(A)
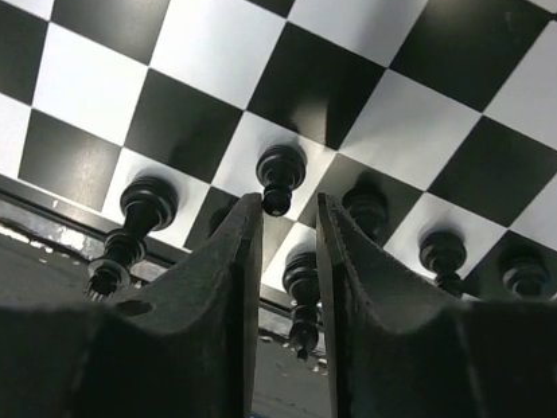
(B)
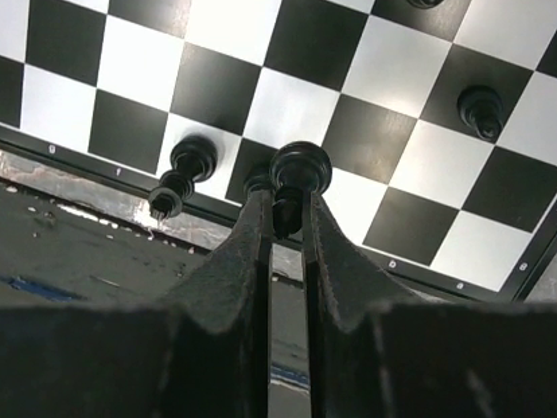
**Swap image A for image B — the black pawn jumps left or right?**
right

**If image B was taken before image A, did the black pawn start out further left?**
no

